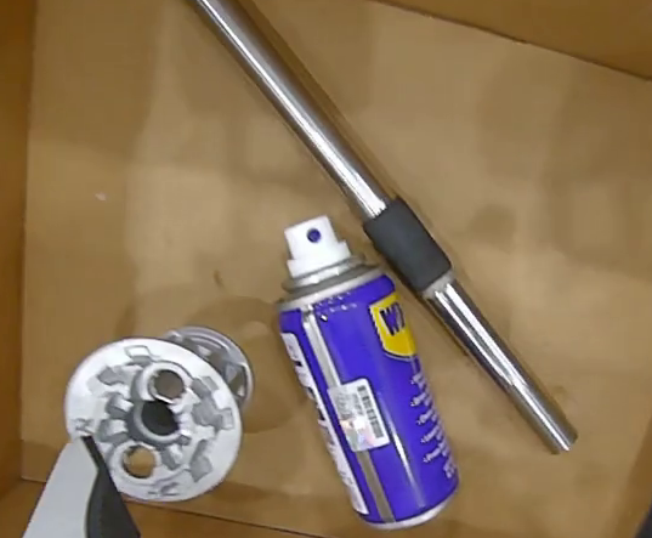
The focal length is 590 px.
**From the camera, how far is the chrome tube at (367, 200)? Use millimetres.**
about 225 millimetres

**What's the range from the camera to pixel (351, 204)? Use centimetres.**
about 22.8 centimetres

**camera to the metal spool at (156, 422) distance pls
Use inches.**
about 8.0 inches

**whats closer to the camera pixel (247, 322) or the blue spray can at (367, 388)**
the blue spray can at (367, 388)

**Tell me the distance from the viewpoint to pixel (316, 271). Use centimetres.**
about 21.7 centimetres

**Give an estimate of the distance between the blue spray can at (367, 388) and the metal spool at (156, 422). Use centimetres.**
about 7.2 centimetres

